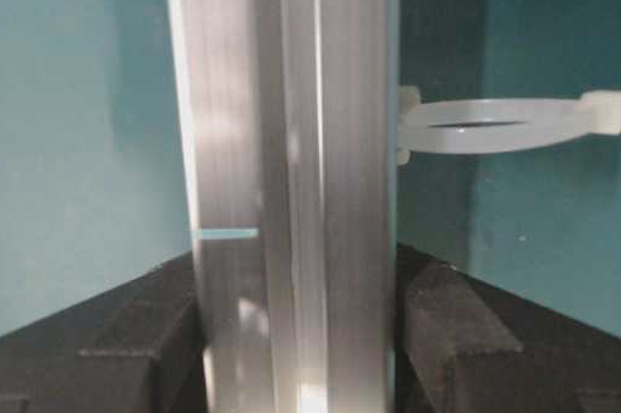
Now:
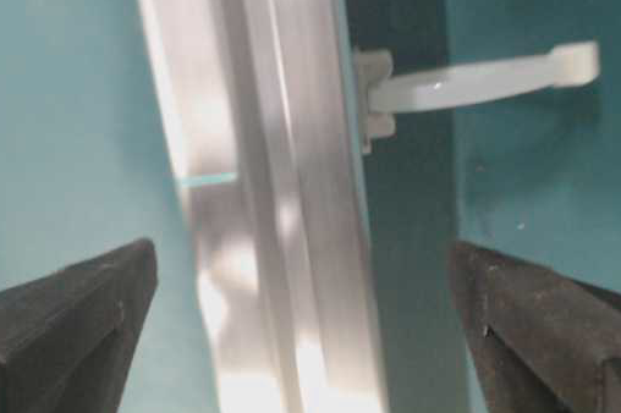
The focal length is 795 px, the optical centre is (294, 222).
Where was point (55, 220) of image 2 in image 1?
[42, 209]
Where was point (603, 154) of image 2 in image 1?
[615, 188]
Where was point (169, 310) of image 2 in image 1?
hidden
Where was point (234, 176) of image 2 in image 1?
[254, 232]
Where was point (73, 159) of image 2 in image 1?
[65, 149]
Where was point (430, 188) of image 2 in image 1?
[437, 208]
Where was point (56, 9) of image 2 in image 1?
out of view
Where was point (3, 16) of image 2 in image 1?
out of view
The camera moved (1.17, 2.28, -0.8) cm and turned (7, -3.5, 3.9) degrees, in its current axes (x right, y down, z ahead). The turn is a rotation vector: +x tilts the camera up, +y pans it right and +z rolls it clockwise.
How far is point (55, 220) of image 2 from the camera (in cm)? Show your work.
Match in image 1: (42, 209)
Lens distortion: small
Without the rotation = (42, 209) rotated by (-7, 3.5, -3.9) degrees = (96, 321)
Disparity in y = 321 - 220 = 101 px
Pixels from centre = 321 - 222 = 99 px
Depth = (focal length * move down - pixels from centre * move ahead) / disparity = (795 * 2.28 - 99 * (-0.8)) / 101 = (1812.6 - (-79.2)) / 101 = 1891.8 / 101 = 18.7 cm
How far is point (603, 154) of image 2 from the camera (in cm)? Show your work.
Match in image 1: (615, 188)
Lens distortion: small
Without the rotation = (615, 188) rotated by (-7, 3.5, -3.9) degrees = (673, 262)
Disparity in y = 262 - 154 = 108 px
Pixels from centre = 262 - 222 = 40 px
Depth = (focal length * move down - pixels from centre * move ahead) / disparity = (795 * 2.28 - 40 * (-0.8)) / 108 = (1812.6 - (-32)) / 108 = 1844.6 / 108 = 17.1 cm
